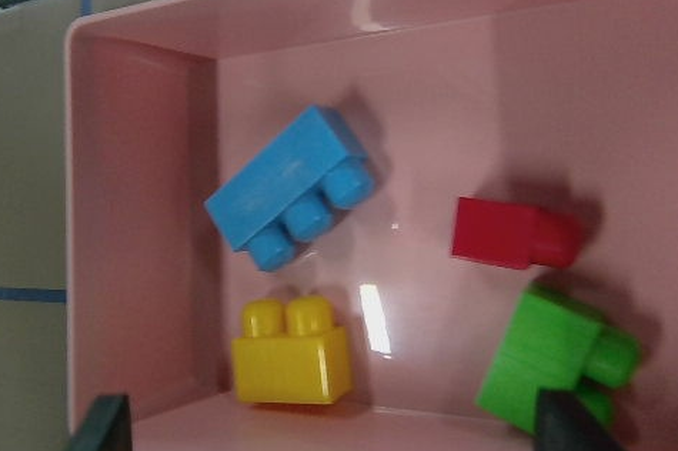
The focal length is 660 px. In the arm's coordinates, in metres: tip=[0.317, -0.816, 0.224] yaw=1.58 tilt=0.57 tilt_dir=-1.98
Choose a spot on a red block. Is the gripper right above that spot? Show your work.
Red block: at (503, 234)
Spot straight below the gripper: (509, 316)
Error right in the picture ≈ -0.002 m
Error up in the picture ≈ 0.040 m
Picture right, in the arm's axes = (cos(yaw), sin(yaw)) = (cos(1.58), sin(1.58)) = (-0.009, 1.000)
Picture up, in the arm's axes = (-sin(yaw), cos(yaw)) = (-1.000, -0.009)
Move = error right · picture right + error up · picture up = -0.002 · (-0.009, 1.000) + 0.040 · (-1.000, -0.009) = (-0.040, -0.002) m
New position = tip + move = (0.317, -0.816) + (-0.040, -0.002) = (0.277, -0.818) m
Distance to move = √((-0.040)² + (-0.002)²) = 0.040 m
Lined up (within 0.02 m)? 0.040 ≥ 0.02, so no
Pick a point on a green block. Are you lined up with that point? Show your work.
Green block: at (560, 346)
Spot straight below the gripper: (509, 316)
Error right in the picture ≈ 0.023 m
Error up in the picture ≈ -0.013 m
Picture right, in the arm's axes = (cos(yaw), sin(yaw)) = (cos(1.58), sin(1.58)) = (-0.009, 1.000)
Picture up, in the arm's axes = (-sin(yaw), cos(yaw)) = (-1.000, -0.009)
Move = error right · picture right + error up · picture up = 0.023 · (-0.009, 1.000) + (-0.013) · (-1.000, -0.009) = (0.013, 0.023) m
New position = tip + move = (0.317, -0.816) + (0.013, 0.023) = (0.330, -0.793) m
Distance to move = √(0.013² + 0.023²) = 0.026 m
Lined up (within 0.02 m)? 0.026 ≥ 0.02, so no
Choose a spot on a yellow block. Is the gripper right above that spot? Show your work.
Yellow block: at (297, 366)
Spot straight below the gripper: (509, 316)
Error right in the picture ≈ -0.122 m
Error up in the picture ≈ -0.033 m
Picture right, in the arm's axes = (cos(yaw), sin(yaw)) = (cos(1.58), sin(1.58)) = (-0.009, 1.000)
Picture up, in the arm's axes = (-sin(yaw), cos(yaw)) = (-1.000, -0.009)
Move = error right · picture right + error up · picture up = -0.122 · (-0.009, 1.000) + (-0.033) · (-1.000, -0.009) = (0.034, -0.122) m
New position = tip + move = (0.317, -0.816) + (0.034, -0.122) = (0.351, -0.938) m
Distance to move = √(0.034² + (-0.122)²) = 0.127 m
Lined up (within 0.02 m)? 0.127 ≥ 0.02, so no
